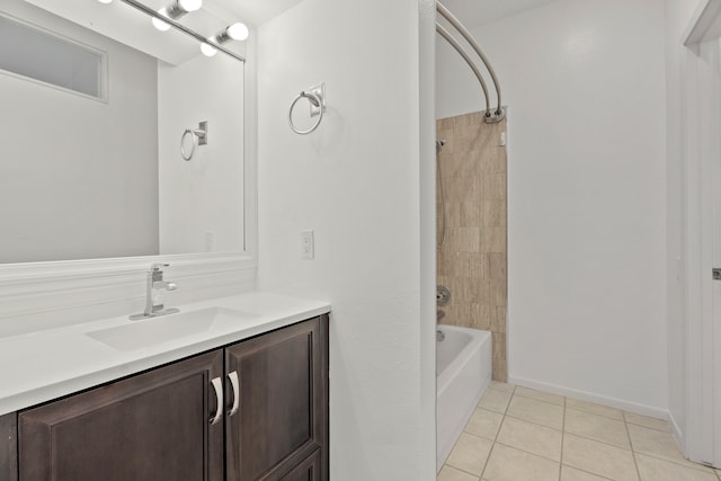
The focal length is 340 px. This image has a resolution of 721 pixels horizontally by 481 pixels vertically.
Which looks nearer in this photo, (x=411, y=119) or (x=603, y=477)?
(x=411, y=119)

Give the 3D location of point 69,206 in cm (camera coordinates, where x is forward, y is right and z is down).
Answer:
(116, -100, -12)

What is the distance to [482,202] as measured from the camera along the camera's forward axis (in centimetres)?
249

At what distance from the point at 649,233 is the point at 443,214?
4.11 ft

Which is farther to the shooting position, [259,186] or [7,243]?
[259,186]

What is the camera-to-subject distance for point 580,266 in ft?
7.17

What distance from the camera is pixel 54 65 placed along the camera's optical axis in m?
1.14

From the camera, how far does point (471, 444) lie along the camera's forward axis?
1.75m

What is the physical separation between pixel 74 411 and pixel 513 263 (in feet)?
7.88

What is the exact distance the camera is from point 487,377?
7.84ft

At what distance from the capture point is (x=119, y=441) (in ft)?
2.55

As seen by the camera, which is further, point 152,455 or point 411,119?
point 411,119

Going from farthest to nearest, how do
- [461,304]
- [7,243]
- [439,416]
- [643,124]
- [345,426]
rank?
[461,304] > [643,124] > [439,416] > [345,426] > [7,243]

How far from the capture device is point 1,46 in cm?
103

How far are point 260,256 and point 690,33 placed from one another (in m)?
2.24

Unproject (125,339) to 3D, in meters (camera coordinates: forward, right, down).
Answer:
(1.13, -0.78, 0.33)

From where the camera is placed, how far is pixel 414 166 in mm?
1184

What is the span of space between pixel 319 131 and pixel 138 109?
2.36 feet

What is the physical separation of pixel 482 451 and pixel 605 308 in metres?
1.20

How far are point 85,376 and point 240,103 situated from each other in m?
1.35

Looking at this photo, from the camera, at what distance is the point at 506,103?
2406mm

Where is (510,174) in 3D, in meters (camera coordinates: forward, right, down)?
(2.40, 1.07, -0.47)

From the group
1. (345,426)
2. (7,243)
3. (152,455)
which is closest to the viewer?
(152,455)
